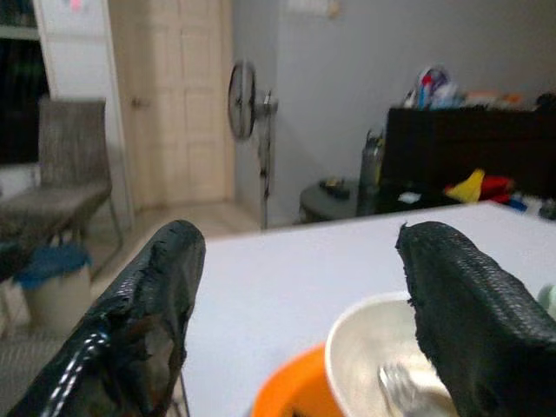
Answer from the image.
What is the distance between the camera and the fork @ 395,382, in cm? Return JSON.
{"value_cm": 25.4}

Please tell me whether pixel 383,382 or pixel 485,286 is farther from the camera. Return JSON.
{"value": "pixel 383,382"}

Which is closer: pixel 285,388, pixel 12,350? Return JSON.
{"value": "pixel 285,388"}

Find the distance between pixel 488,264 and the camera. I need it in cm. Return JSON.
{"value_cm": 7.1}

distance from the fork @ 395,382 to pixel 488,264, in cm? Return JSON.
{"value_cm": 22.1}

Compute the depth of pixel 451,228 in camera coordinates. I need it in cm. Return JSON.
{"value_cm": 8.5}

